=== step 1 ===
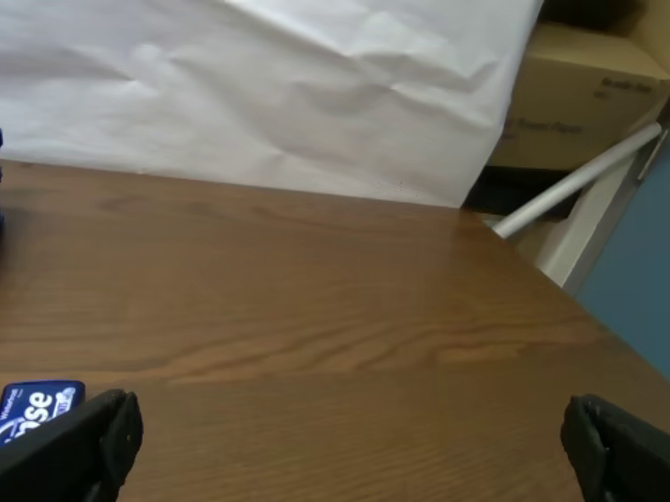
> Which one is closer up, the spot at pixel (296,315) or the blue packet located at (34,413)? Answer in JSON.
{"result": "blue packet located at (34,413)"}
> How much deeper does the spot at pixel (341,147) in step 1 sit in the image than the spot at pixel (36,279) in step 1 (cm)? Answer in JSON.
{"result_cm": 26.2}
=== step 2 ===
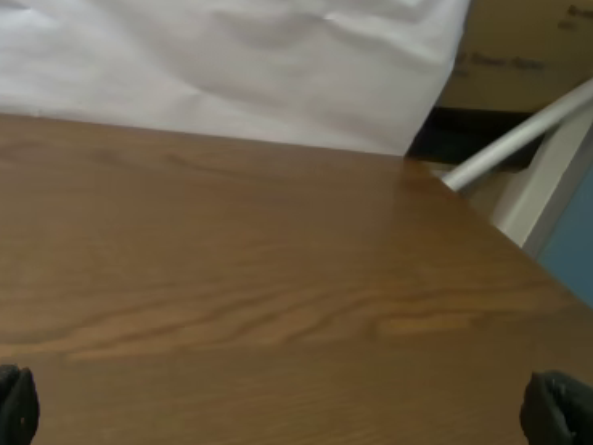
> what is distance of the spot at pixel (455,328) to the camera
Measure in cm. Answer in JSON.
{"result_cm": 44.8}
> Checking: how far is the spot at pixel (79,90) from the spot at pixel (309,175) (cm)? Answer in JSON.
{"result_cm": 27.2}
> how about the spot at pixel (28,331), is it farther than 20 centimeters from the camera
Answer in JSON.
{"result": true}
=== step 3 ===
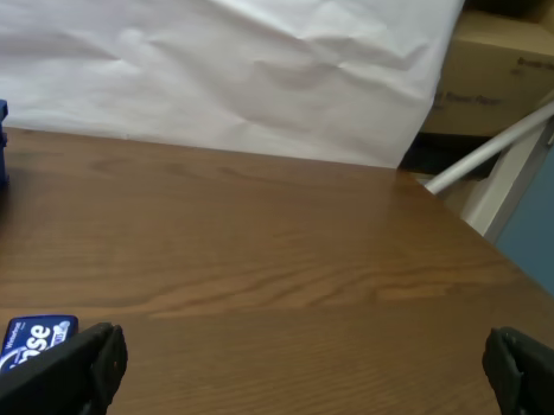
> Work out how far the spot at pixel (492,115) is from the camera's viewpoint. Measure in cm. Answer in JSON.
{"result_cm": 75.2}
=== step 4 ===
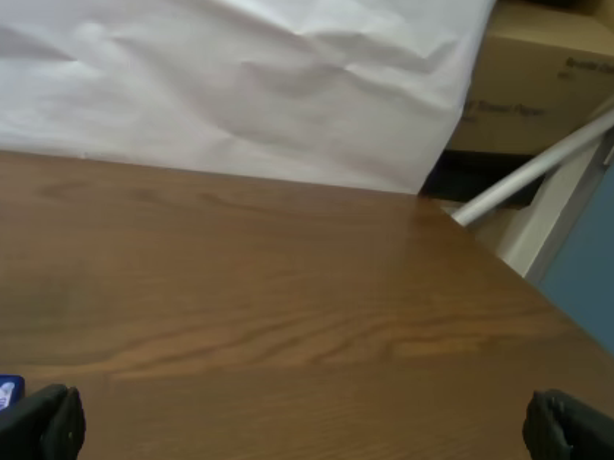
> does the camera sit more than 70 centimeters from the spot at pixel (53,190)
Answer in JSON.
{"result": false}
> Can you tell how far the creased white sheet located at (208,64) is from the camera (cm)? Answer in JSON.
{"result_cm": 55.7}
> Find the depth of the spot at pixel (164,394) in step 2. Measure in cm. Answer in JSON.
{"result_cm": 30.7}
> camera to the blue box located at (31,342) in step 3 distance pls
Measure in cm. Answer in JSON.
{"result_cm": 25.4}
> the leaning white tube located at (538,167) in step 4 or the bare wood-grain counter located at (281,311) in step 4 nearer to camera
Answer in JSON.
{"result": "bare wood-grain counter"}
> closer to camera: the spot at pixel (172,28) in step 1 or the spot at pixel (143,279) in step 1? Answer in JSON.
{"result": "spot at pixel (143,279) in step 1"}
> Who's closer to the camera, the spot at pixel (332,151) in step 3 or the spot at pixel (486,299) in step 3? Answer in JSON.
{"result": "spot at pixel (486,299) in step 3"}
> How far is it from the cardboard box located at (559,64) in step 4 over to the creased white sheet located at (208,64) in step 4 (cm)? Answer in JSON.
{"result_cm": 51.6}
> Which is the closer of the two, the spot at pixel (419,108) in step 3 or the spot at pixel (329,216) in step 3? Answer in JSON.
{"result": "spot at pixel (329,216) in step 3"}
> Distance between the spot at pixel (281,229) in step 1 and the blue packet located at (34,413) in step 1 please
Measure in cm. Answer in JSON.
{"result_cm": 33.5}
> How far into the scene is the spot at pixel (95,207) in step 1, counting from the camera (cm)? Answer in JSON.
{"result_cm": 49.0}
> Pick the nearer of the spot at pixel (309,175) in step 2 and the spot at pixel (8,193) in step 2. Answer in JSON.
{"result": "spot at pixel (8,193) in step 2"}
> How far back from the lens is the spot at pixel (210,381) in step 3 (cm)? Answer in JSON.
{"result_cm": 28.1}
